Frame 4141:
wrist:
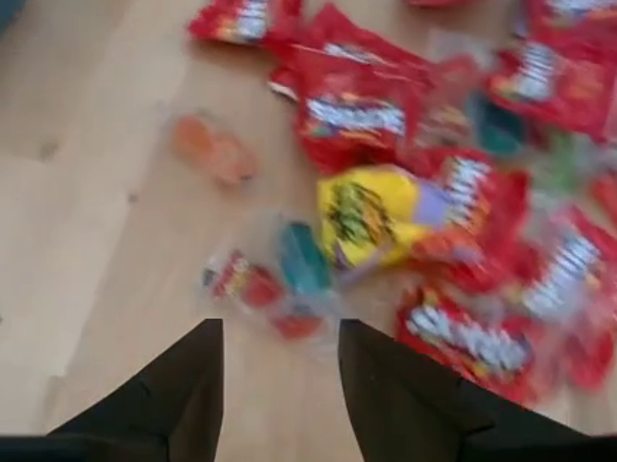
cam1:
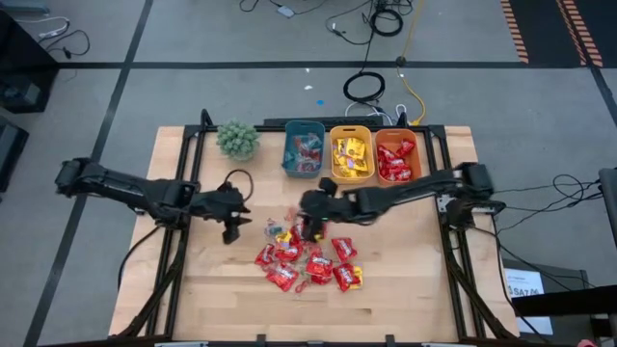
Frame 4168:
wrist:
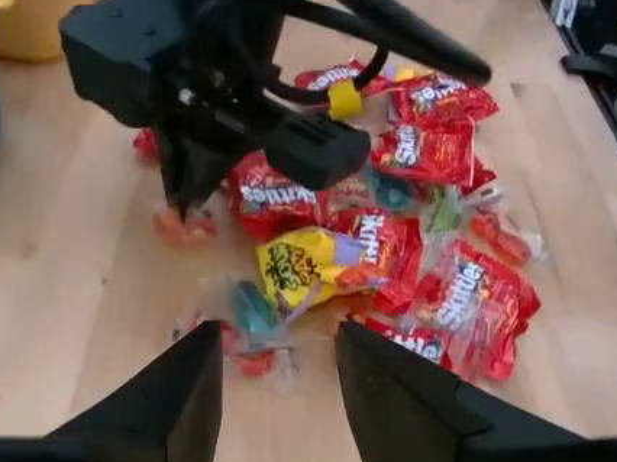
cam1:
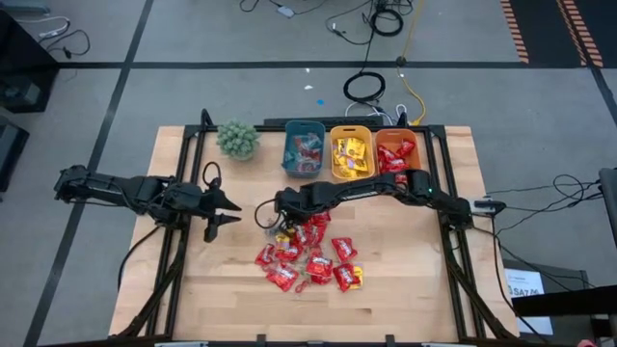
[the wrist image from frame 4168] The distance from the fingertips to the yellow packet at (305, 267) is 6.5in.
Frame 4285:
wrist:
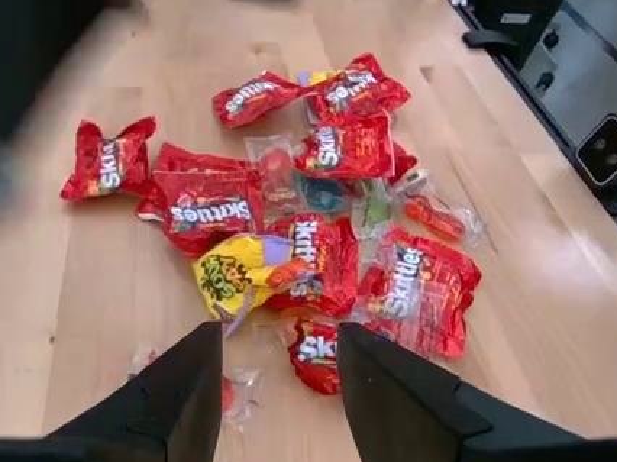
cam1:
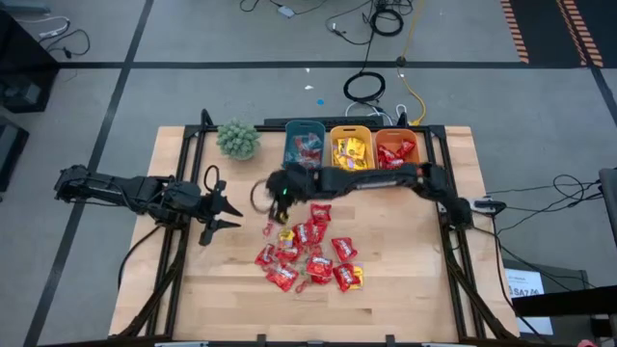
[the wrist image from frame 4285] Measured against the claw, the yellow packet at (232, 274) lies left.
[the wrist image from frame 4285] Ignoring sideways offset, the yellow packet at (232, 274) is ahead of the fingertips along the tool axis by 6.4in.
